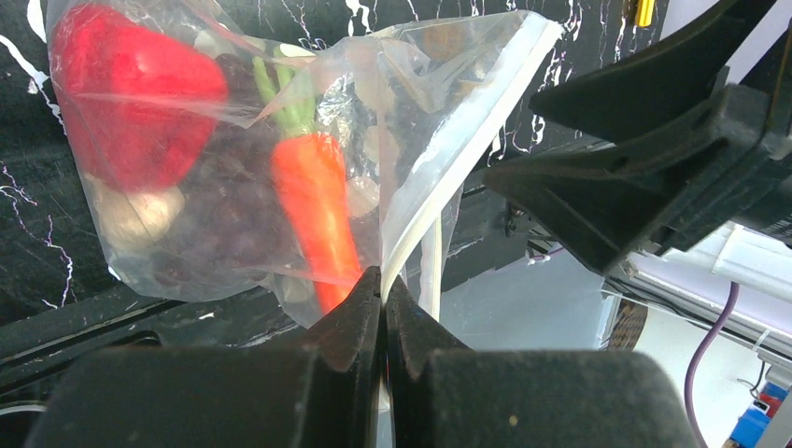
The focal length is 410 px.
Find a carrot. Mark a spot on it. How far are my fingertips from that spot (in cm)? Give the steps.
Where the fingertips would meet: pixel (382, 276), depth ~ 14.9 cm
Carrot: pixel (309, 172), depth ~ 22.1 cm
Forward = object depth - fingertip depth = 22.1 - 14.9 = 7.2 cm
Right of the fingertips ~ -4.1 cm
Down from the fingertips ~ -4.8 cm
Straight-line distance = sqrt(forward**2 + right**2 + down**2) = sqrt(7.2**2 + (-4.1)**2 + (-4.8)**2) = 9.6 cm
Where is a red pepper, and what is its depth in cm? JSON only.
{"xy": [124, 67], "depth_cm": 22.4}
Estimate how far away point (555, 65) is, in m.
0.476
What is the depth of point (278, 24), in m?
0.282
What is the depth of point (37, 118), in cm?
22.5
